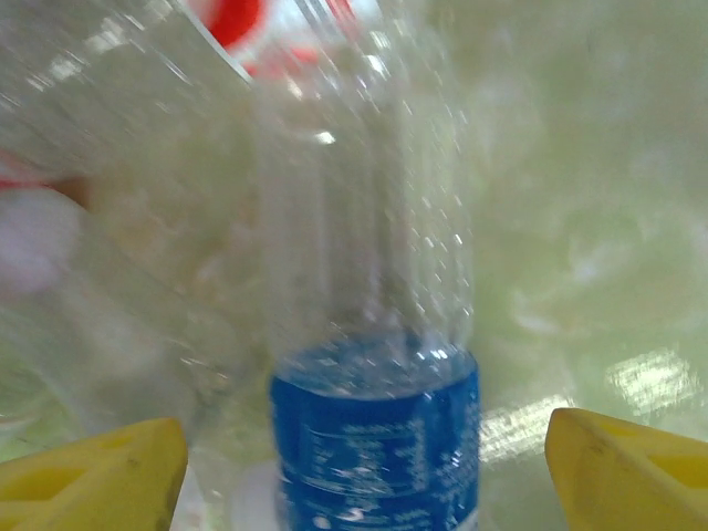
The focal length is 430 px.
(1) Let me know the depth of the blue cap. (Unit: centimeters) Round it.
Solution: Blue cap not found.
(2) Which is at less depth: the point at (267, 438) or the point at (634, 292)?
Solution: The point at (634, 292).
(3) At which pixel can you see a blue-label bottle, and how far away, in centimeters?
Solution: (374, 443), 11 cm
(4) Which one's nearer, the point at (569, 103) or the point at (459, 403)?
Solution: The point at (459, 403).
